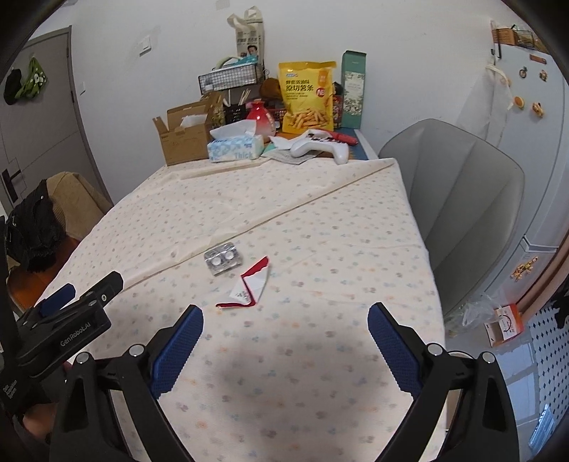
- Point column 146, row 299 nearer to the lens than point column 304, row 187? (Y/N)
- Y.
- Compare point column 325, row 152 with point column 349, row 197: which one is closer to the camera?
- Point column 349, row 197.
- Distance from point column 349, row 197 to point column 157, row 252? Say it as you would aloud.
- Thirty-six centimetres.
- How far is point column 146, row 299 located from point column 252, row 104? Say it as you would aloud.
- Sixty-three centimetres.
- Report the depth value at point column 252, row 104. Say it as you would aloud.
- Sixty centimetres.
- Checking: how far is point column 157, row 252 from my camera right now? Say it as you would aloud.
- Thirty-two centimetres.
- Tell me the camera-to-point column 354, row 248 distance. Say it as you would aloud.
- Thirty centimetres.
